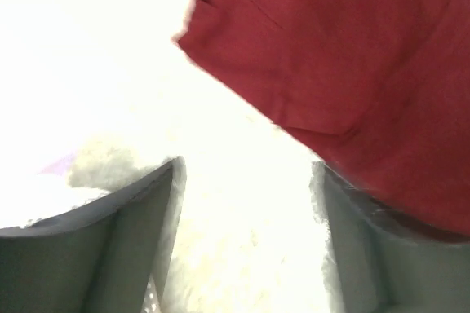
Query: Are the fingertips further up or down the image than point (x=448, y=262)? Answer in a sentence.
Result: The fingertips are further up in the image.
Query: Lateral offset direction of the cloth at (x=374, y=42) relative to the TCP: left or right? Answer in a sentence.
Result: With the gripper as reference, the cloth at (x=374, y=42) sits to the right.
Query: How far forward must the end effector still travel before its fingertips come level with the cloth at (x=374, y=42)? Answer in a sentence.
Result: The forward distance from the fingertips along the gripper's axis to the cloth at (x=374, y=42) is 13.5 cm.
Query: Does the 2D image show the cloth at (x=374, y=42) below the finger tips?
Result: No.
